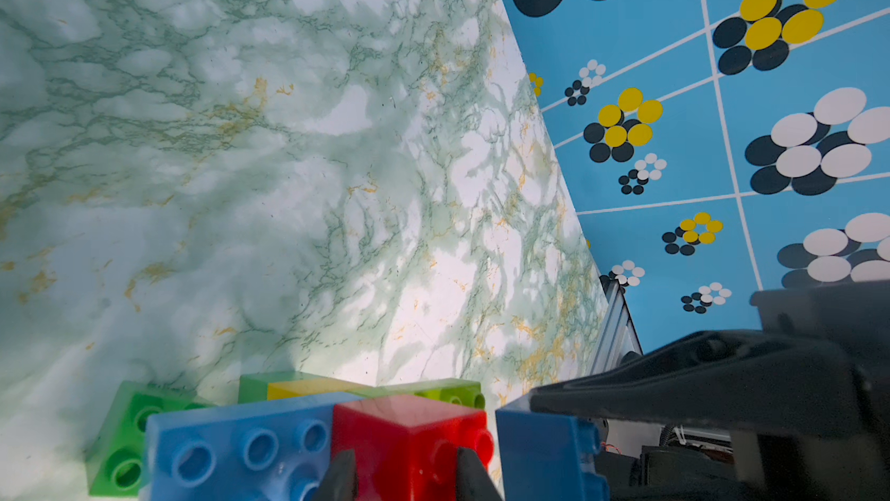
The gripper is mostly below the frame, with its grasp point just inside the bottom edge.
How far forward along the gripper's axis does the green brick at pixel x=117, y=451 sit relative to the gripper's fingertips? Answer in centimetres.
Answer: I'd say 2.0cm.
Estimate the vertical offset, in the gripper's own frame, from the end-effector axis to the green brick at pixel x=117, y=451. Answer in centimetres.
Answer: Shift 2.0cm down.
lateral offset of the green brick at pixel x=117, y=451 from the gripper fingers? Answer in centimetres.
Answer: Something like 9.6cm left.
